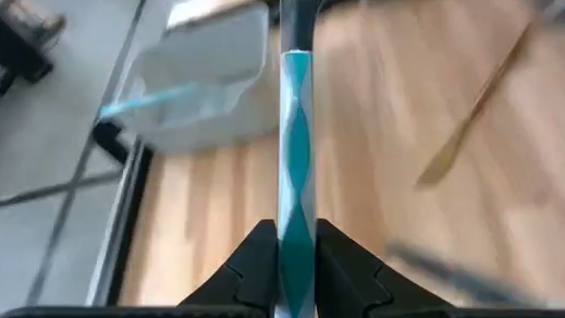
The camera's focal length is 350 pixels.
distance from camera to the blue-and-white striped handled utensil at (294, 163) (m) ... 0.091
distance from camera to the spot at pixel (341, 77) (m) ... 0.411
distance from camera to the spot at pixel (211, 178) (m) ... 0.398
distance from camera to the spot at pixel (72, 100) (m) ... 2.487
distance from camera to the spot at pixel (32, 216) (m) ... 1.946
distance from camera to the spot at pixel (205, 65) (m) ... 0.469
